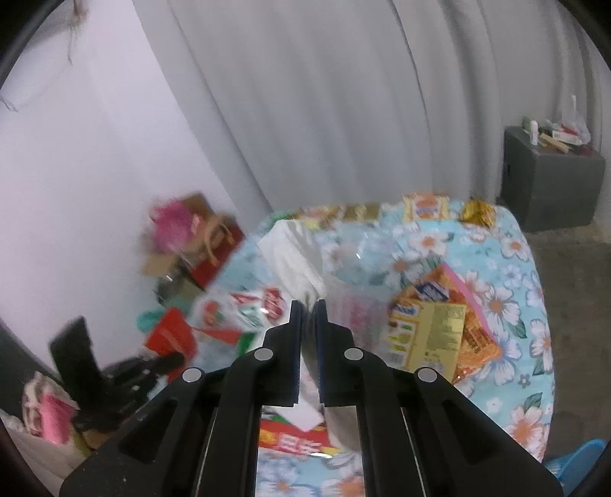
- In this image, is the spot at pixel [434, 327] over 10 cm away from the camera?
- Yep.
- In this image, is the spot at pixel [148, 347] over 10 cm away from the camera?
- Yep.
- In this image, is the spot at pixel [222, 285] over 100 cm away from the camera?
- Nope.
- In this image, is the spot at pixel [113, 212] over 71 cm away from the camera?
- Yep.
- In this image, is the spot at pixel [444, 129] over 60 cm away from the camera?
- Yep.
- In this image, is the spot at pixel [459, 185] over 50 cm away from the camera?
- Yep.
